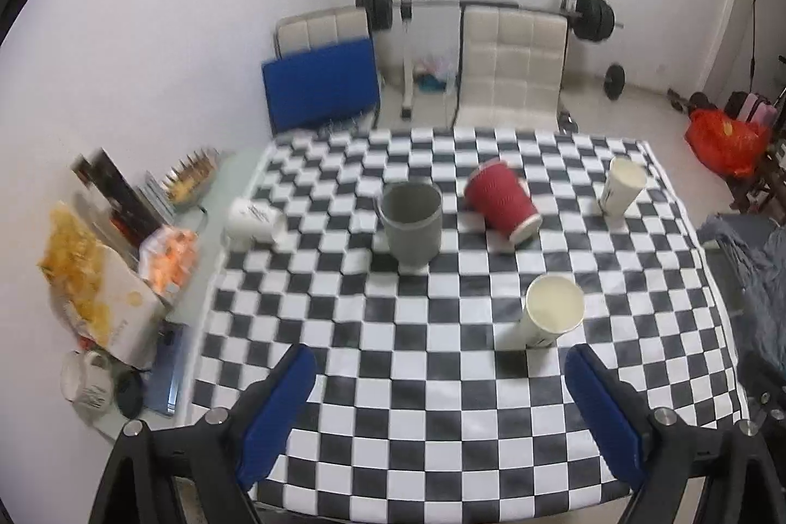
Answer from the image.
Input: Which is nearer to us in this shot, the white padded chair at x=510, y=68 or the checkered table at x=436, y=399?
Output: checkered table
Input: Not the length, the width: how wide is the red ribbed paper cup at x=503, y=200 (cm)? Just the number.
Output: 8.9
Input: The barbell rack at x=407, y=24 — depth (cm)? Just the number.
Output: 173.6
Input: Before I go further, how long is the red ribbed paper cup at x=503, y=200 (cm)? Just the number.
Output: 13.7
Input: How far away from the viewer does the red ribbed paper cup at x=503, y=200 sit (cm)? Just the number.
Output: 50.1
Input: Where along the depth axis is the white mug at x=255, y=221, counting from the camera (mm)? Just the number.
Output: 505
